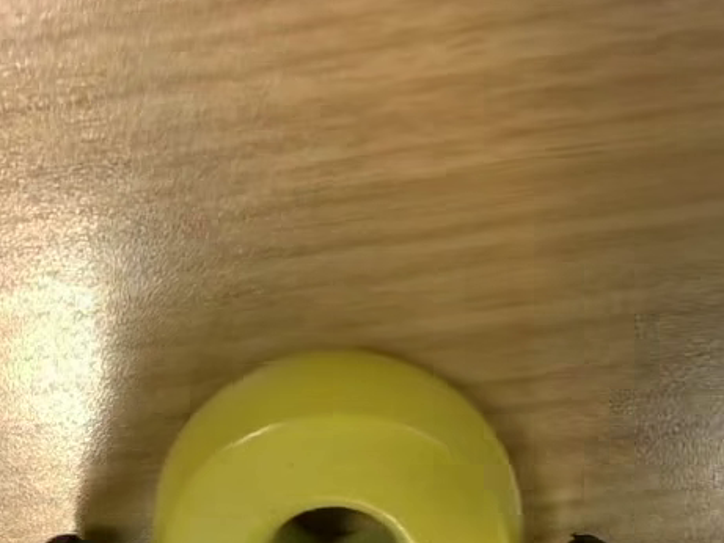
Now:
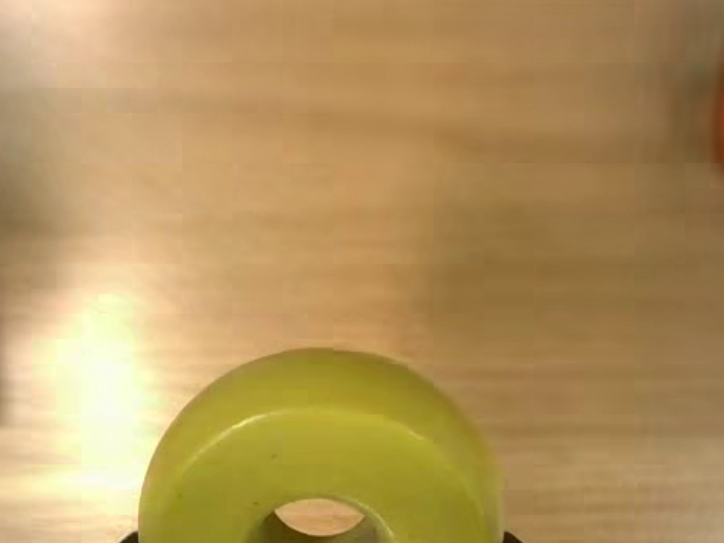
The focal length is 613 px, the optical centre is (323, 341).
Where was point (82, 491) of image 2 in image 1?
out of view
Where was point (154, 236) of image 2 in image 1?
out of view
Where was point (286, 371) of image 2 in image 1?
moved
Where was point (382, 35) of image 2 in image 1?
out of view
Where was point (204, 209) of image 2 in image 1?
out of view
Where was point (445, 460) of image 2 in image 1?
moved
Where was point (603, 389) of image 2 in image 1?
[542, 367]
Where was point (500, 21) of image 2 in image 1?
out of view
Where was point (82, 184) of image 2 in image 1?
out of view
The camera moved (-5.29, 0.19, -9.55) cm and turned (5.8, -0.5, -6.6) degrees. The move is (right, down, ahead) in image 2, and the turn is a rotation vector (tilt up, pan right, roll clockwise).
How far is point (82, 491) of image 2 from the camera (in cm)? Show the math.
Same point in image 1: out of view, so can't triangulate
Estimated depth ≈ 19.7 cm
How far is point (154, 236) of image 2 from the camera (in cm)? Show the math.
Same point in image 1: out of view, so can't triangulate
Estimated depth ≈ 17.9 cm
